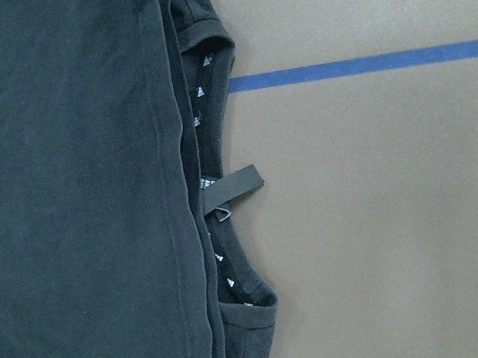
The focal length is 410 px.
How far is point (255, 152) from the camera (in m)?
0.28
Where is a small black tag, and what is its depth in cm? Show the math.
Position in the image: (233, 188)
Edges: (202, 202), (258, 174)
Apparent span = sqrt((258 - 202)^2 + (202 - 174)^2) = 63 px
Physical span: about 4.3 cm
Depth = focal length * physical span / apparent span = 410 * 4.3 / 63 = 28.0 cm
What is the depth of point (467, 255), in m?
0.25
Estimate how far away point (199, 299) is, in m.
0.29
